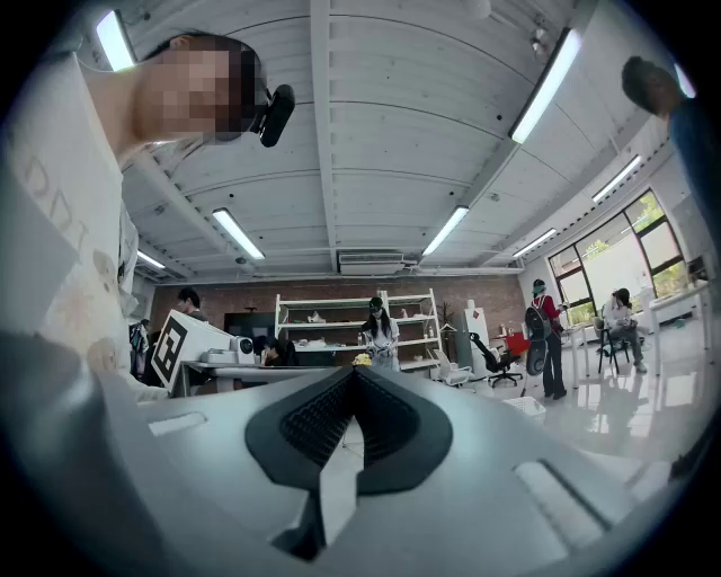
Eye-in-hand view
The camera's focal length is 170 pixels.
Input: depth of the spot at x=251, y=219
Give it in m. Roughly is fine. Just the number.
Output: 2.2
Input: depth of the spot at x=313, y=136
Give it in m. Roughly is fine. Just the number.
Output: 1.3
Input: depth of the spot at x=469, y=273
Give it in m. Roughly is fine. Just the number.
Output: 3.9
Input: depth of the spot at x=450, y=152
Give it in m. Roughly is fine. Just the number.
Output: 1.5
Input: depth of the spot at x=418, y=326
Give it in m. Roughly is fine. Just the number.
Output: 3.6
